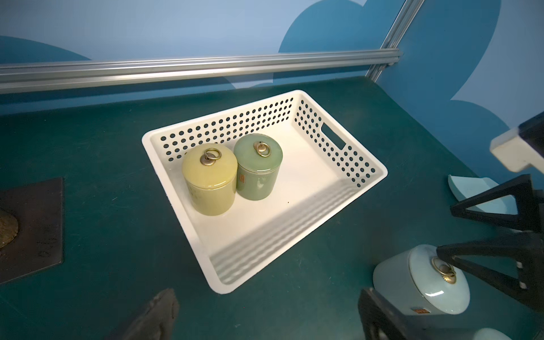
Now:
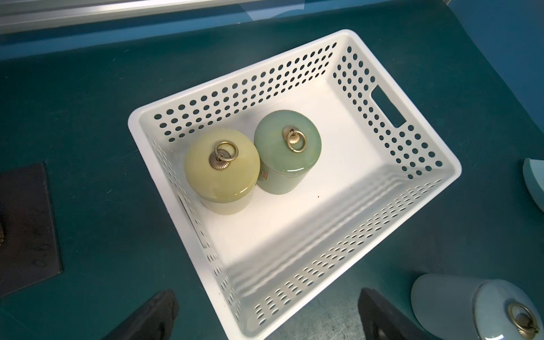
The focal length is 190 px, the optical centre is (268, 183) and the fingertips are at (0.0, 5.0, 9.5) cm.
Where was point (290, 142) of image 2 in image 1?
[259, 150]
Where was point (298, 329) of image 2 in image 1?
[285, 315]
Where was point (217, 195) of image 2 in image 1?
[205, 183]
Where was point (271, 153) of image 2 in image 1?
[245, 158]
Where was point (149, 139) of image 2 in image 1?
[157, 153]
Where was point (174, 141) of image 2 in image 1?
[172, 160]
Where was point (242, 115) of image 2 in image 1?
[227, 144]
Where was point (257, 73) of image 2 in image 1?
[237, 113]
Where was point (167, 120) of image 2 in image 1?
[169, 142]
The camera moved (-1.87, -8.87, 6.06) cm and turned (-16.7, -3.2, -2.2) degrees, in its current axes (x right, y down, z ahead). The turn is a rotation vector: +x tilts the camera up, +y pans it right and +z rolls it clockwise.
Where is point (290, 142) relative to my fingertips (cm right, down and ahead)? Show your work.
In image 1: (259, 150)
Lens distortion: small
Corrected for the turn = (259, 150) rotated by (16.7, 3.2, 2.2) degrees = (272, 88)
Disparity in y = 88 − 142 = -54 px
Pixels from centre = 88 − 183 = -95 px
Depth = (focal length × move down − pixels from centre × move ahead) / disparity = (190 × (-8.87) − (-95) × 6.06) / (-54) = (-1685.3 − (-575.7)) / (-54) = -1109.6 / (-54) = 20.5 cm
Right of the camera ≈ 2.4 cm
Down from the camera ≈ -4.1 cm
From the fingertips = (right, down, depth) − fingertips = (2.4, -4.1, 20.5) − (0.0, 5.0, 9.5) = (2.4, -9.1, 11.0) cm
Between the fingers? no
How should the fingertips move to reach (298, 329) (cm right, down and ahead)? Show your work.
In image 1: (285, 315)
Lens distortion: small
Corrected for the turn = (285, 315) rotated by (16.7, 3.2, 2.2) degrees = (289, 246)
Disparity in y = 246 − 329 = -83 px
Pixels from centre = 246 − 183 = 63 px
Depth = (focal length × move down − pixels from centre × move ahead) / disparity = (190 × (-8.87) − 63 × 6.06) / (-83) = (-1685.3 − 381.78) / (-83) = -2067.08 / (-83) = 24.9 cm
Right of the camera ≈ 3.9 cm
Down from the camera ≈ 17.8 cm
From the fingertips = (right, down, depth) − fingertips = (3.9, 17.8, 24.9) − (0.0, 5.0, 9.5) = (3.9, 12.8, 15.4) cm
Between the fingers? no
